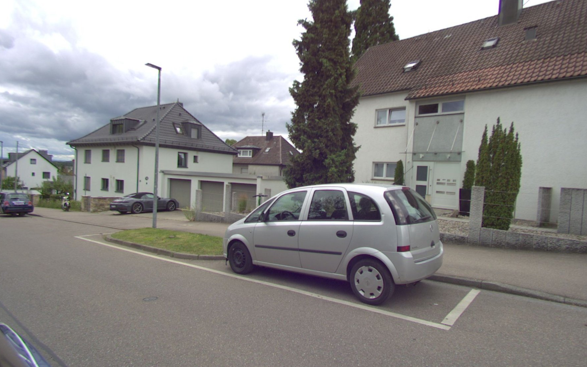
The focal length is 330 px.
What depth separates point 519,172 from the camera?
8999 millimetres

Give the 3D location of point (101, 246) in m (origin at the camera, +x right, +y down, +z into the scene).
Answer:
(-5.80, 1.85, 9.90)

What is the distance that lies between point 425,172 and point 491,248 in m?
7.80

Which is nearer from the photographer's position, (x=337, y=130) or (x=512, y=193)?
(x=512, y=193)

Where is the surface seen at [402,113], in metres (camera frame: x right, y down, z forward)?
(5.57, -3.45, 17.03)

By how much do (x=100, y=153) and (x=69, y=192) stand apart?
12.5 m

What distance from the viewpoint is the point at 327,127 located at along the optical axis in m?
12.4

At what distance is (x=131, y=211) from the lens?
2032 centimetres

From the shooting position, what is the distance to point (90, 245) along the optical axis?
10.2m

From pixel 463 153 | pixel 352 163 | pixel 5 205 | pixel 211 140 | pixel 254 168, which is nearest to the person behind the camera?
pixel 352 163

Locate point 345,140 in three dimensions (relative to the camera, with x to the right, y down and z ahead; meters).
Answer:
(2.05, -1.64, 13.02)

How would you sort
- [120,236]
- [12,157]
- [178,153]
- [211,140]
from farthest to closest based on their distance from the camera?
[12,157]
[211,140]
[178,153]
[120,236]

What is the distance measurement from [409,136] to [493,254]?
918 centimetres

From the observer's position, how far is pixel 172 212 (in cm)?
2275

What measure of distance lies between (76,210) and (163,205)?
9.90 m

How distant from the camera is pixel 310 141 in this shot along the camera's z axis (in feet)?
42.1

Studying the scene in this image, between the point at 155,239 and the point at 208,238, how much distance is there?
5.30ft

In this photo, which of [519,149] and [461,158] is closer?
[519,149]

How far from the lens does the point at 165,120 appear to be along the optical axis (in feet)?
105

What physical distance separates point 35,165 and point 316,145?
249ft

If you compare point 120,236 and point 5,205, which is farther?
point 5,205

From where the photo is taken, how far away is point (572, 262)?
6.26 m

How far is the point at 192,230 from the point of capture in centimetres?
1267
